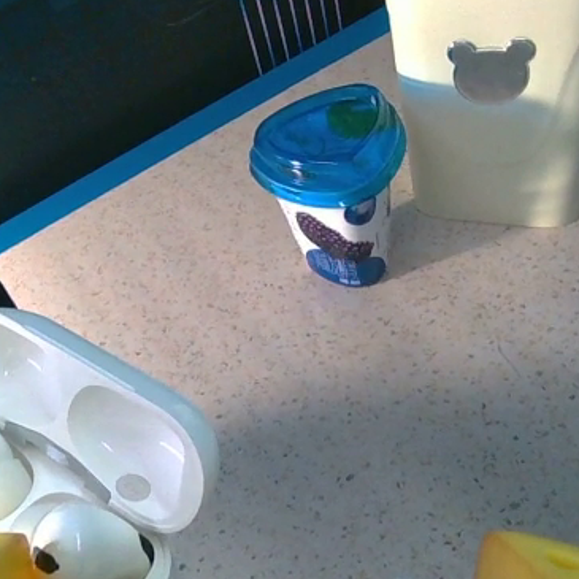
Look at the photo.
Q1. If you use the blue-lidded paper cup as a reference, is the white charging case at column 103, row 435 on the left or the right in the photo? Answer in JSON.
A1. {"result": "left"}

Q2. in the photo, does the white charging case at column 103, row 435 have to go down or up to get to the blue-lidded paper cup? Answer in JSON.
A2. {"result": "up"}

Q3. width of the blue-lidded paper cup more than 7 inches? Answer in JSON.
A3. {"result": false}

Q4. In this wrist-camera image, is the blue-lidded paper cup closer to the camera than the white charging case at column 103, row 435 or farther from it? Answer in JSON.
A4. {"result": "farther"}

